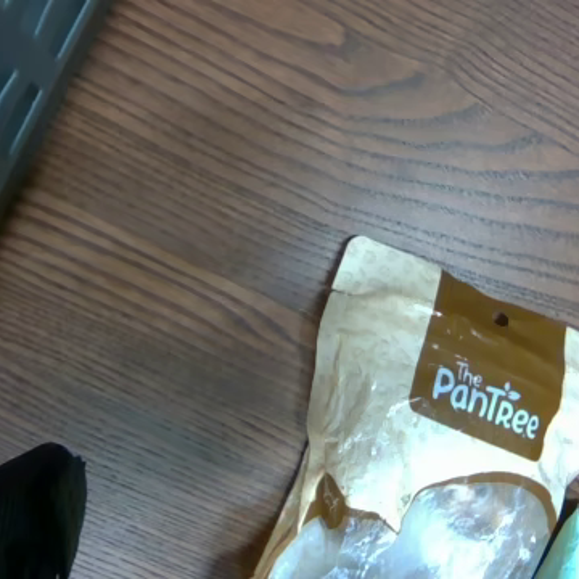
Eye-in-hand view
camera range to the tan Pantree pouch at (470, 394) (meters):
0.21
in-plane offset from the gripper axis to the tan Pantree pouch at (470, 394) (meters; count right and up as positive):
[0.06, -0.06]
